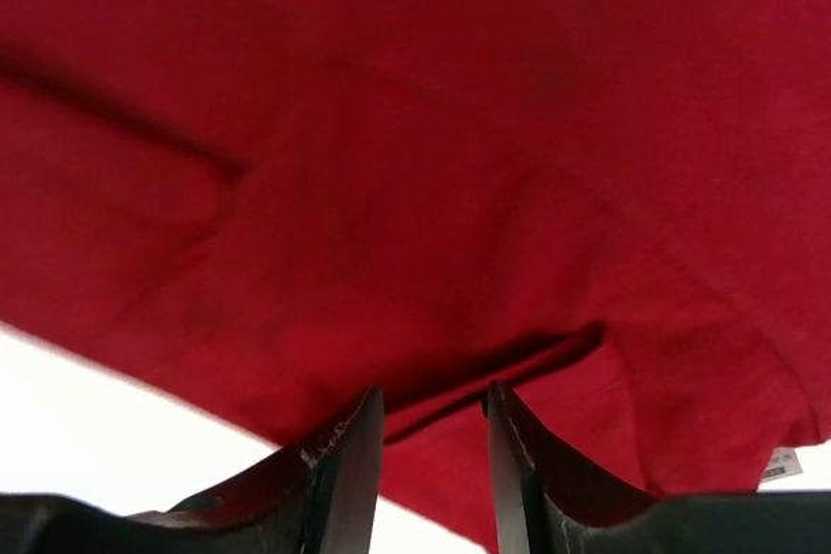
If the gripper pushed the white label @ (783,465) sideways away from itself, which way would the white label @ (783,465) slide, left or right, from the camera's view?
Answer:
Right.
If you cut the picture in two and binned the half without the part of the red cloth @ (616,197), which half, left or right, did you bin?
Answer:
Left.
